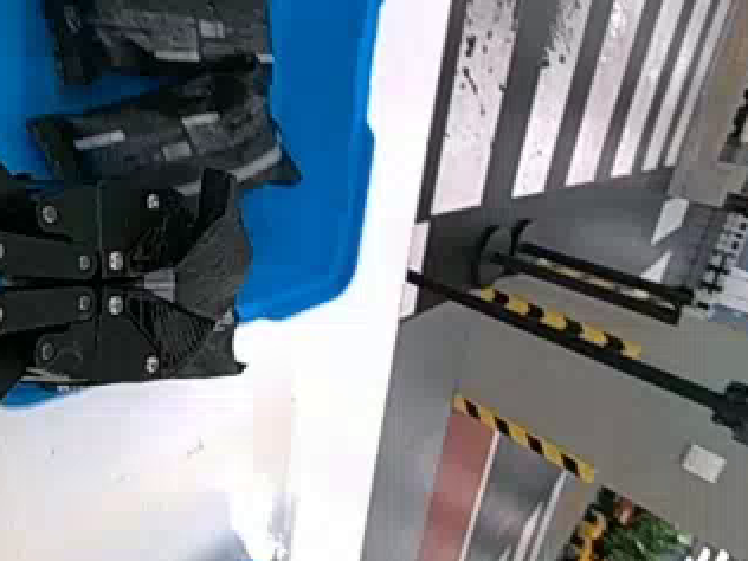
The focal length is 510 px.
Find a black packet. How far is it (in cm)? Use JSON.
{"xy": [126, 36], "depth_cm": 24.6}
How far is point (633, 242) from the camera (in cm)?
524.9
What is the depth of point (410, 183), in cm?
52.6
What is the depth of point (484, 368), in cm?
271.2
